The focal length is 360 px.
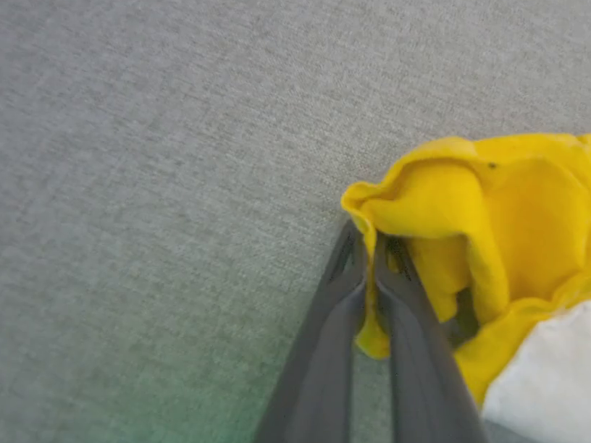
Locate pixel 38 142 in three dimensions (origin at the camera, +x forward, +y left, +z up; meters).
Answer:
(0.107, 0.070, 0.022)

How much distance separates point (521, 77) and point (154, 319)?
0.151 metres

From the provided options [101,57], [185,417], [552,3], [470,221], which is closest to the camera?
[470,221]

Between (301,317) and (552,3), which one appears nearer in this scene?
(301,317)

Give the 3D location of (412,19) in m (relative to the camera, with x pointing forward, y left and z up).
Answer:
(0.131, -0.046, 0.081)

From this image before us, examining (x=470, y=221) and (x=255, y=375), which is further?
(x=255, y=375)

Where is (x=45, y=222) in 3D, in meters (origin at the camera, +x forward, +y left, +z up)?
(0.101, 0.064, 0.000)

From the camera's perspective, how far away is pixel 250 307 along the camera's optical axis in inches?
3.78

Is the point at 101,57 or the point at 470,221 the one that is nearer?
the point at 470,221

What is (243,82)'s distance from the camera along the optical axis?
11.6cm

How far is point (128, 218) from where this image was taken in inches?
4.01

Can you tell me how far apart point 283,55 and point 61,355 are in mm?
106

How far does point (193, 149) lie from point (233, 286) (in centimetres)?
4.2

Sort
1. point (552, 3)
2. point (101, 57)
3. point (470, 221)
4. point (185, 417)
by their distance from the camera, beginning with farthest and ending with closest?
point (552, 3) > point (101, 57) > point (185, 417) > point (470, 221)

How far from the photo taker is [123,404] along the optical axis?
90 mm

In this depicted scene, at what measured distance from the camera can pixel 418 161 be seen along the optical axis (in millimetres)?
80

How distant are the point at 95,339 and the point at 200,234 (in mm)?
34

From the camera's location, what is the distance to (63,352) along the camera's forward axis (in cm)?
9.3

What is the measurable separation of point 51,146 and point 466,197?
11.1 centimetres

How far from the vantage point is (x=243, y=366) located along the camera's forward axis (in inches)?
3.63

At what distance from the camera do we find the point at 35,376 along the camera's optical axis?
92mm

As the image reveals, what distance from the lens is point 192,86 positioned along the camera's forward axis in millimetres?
115

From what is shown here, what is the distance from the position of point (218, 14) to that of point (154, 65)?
1.18 inches
